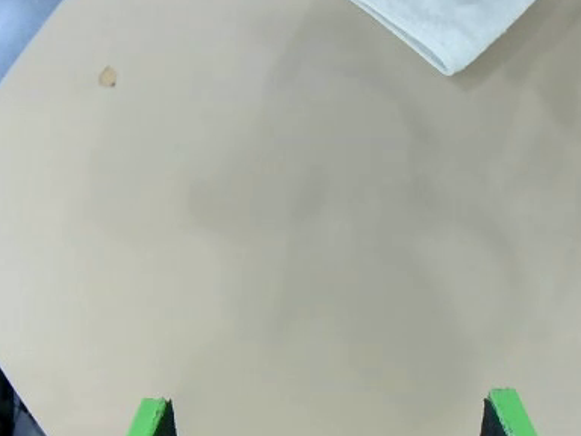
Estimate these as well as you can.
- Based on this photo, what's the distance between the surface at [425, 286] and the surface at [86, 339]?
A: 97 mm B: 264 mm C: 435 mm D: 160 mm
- B
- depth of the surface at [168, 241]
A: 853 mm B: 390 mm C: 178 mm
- B
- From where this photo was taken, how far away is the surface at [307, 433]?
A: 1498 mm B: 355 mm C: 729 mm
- B
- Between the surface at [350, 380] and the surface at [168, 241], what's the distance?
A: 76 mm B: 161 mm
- B
